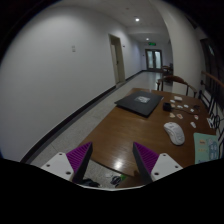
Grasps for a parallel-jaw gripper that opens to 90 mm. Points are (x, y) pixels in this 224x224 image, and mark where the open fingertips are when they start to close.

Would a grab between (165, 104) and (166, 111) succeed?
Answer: Yes

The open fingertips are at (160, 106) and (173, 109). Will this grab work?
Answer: Yes

